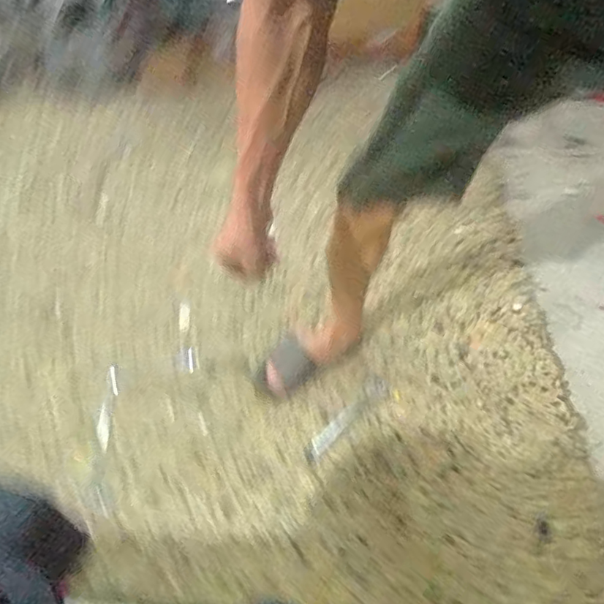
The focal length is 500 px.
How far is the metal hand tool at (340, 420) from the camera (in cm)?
97.9
